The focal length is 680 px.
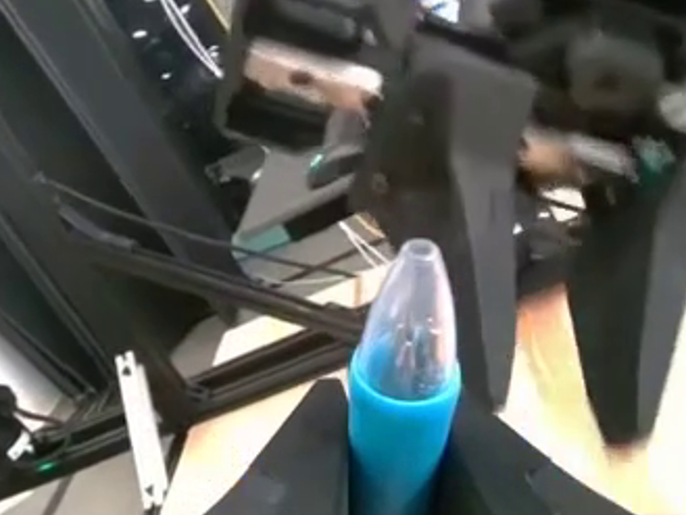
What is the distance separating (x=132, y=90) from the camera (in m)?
3.250

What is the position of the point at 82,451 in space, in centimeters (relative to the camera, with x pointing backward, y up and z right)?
(-74.7, -22.2, -29.9)

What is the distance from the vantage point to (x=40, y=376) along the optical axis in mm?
3147

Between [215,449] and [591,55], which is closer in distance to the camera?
[591,55]

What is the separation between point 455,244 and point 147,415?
1.885ft

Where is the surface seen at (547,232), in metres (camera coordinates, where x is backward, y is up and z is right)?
(-0.628, 0.022, 0.186)

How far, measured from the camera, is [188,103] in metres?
3.654

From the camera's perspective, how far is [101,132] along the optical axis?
2.825 metres

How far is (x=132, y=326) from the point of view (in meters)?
0.657

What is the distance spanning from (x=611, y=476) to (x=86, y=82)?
2.902m

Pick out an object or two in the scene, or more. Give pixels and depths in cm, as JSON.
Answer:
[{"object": "blue pen", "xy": [401, 403], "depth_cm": 7.7}]

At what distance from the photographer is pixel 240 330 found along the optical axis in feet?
2.743

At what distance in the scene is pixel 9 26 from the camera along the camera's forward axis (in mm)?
2624

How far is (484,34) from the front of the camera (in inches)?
6.97

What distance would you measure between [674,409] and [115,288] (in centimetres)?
48.5

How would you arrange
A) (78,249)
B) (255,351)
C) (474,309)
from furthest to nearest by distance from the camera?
(255,351) → (78,249) → (474,309)

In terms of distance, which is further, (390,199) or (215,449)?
(215,449)

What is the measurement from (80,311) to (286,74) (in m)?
0.537
